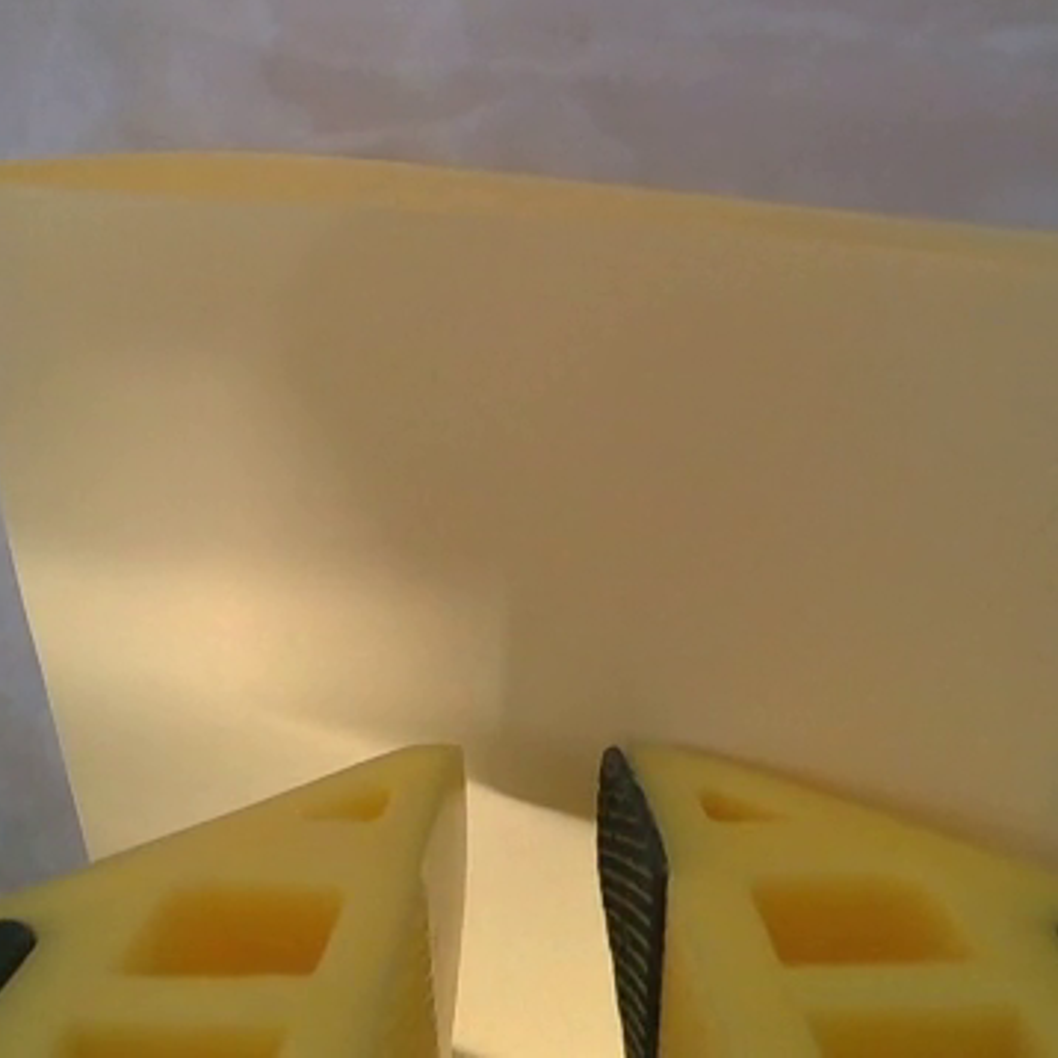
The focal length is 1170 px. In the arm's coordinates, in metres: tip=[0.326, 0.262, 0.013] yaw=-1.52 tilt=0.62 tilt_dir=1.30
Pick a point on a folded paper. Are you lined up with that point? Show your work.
Folded paper: at (574, 497)
Going straight down, the gripper lands at: (553, 799)
Error right in the picture ≈ 0.002 m
Error up in the picture ≈ 0.028 m
Picture right, in the arm's axes = (cos(yaw), sin(yaw)) = (cos(-1.52), sin(-1.52)) = (0.051, -0.999)
Picture up, in the arm's axes = (-sin(yaw), cos(yaw)) = (0.999, 0.051)
Move = error right × picture right + error up × picture up = 0.002 × (0.051, -0.999) + 0.028 × (0.999, 0.051) = (0.028, -0.001) m
Target = tip + move = (0.326, 0.262) + (0.028, -0.001) = (0.354, 0.261) m
Length of the move = √(0.028² + (-0.001)²) = 0.028 m
Lined up (within 0.02 m)? 0.028 ≥ 0.02, so no
